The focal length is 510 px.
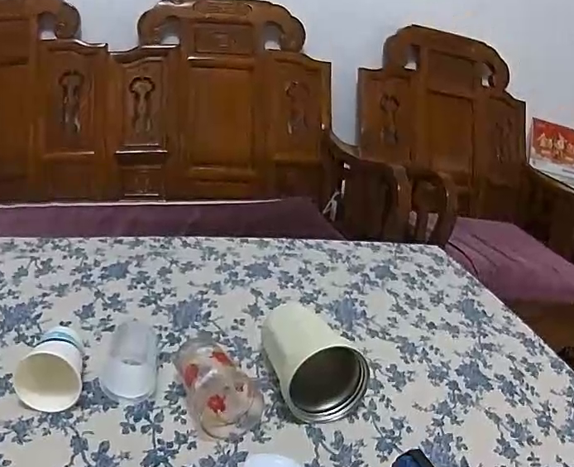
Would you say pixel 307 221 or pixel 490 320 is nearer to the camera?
pixel 490 320

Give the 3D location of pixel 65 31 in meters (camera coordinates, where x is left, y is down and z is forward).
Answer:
(0.655, -0.661, 1.409)

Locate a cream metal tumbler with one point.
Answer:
(314, 361)

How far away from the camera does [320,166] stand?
1652mm

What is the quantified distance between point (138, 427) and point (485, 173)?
166.5cm

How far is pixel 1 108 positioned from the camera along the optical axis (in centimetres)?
138.9

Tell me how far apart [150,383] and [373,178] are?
0.90m

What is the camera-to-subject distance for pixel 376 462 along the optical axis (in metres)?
0.46

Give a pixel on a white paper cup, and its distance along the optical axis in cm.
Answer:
[50,370], 44.6 cm

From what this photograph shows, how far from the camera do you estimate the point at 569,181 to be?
5.567 feet

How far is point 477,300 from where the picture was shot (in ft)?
2.79

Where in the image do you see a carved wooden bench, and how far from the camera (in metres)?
[55,125], 1.439 metres

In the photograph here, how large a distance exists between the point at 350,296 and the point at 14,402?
0.52 m

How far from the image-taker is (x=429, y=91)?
5.614 feet

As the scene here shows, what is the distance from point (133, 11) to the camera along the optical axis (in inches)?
57.63

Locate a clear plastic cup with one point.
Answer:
(131, 361)

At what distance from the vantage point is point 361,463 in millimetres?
453

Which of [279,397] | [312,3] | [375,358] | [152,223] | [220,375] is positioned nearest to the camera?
[220,375]

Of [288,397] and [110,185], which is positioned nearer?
[288,397]

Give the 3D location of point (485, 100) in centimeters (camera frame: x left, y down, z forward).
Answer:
(-74.9, -50.7, 176.2)

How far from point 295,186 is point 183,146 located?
37.6 cm
